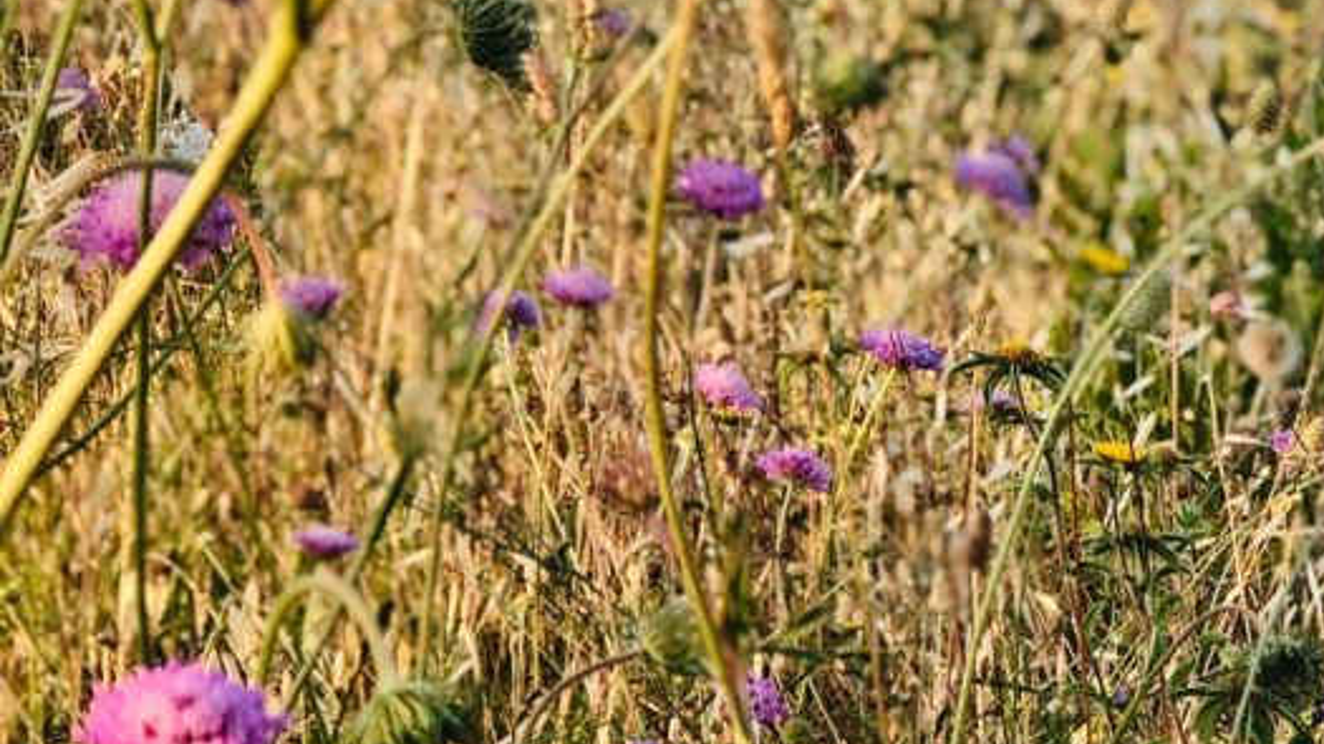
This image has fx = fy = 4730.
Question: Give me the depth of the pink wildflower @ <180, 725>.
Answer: 34.4in

